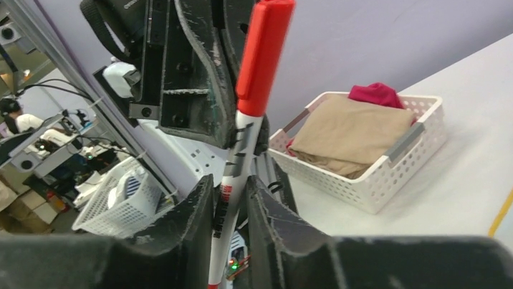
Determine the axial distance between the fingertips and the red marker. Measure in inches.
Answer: 0.6 inches.
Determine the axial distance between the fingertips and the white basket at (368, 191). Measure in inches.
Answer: 6.1 inches.
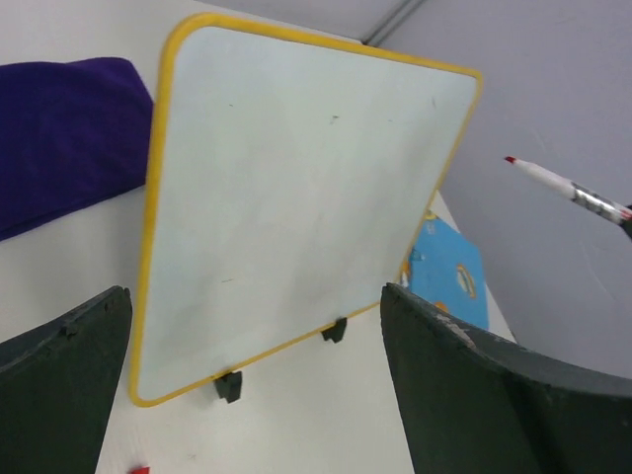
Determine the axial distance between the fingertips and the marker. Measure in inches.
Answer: 3.7 inches.
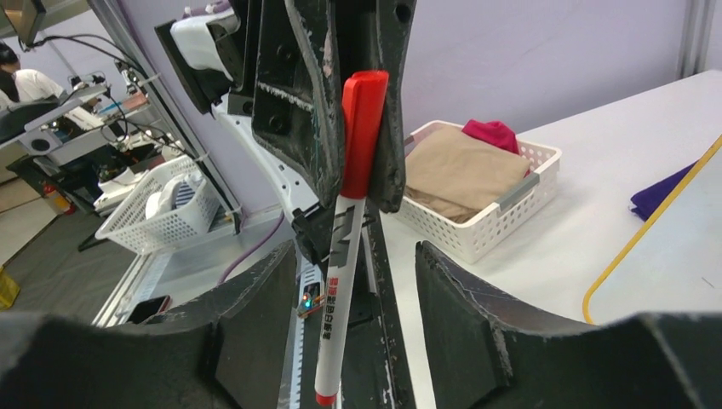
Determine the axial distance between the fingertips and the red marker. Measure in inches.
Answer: 0.8 inches.
